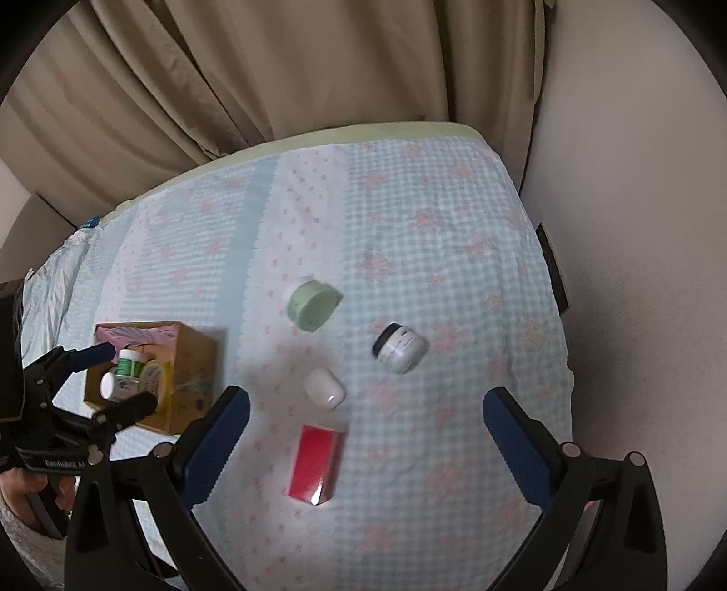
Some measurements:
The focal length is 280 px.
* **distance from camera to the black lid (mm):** 332
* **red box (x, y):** (316, 463)
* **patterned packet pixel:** No patterned packet in view.
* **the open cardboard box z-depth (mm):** 346
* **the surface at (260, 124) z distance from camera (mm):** 645
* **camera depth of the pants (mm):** Not visible.
